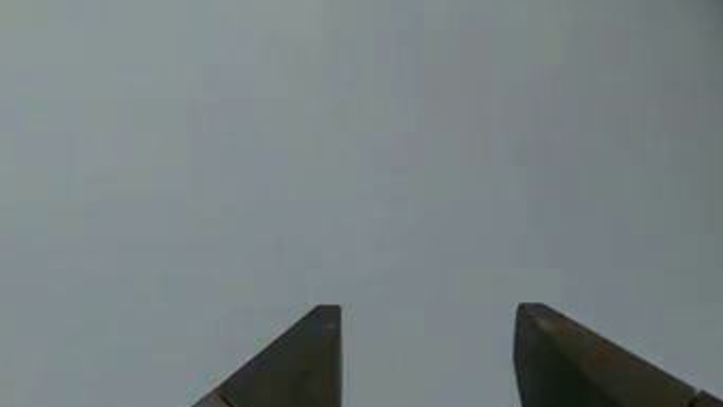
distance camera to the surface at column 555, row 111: 12.3 in
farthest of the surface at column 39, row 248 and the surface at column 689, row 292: the surface at column 39, row 248
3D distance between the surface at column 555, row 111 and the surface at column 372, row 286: 4.7 in
